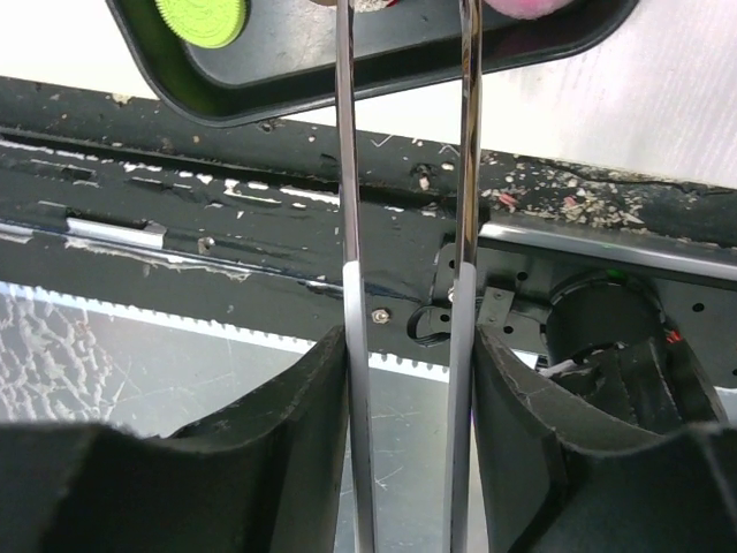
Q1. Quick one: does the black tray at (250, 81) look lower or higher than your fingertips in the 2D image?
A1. Higher.

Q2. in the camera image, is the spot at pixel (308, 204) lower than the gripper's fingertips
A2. No.

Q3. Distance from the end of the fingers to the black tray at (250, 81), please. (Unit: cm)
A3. Approximately 18.8 centimetres.

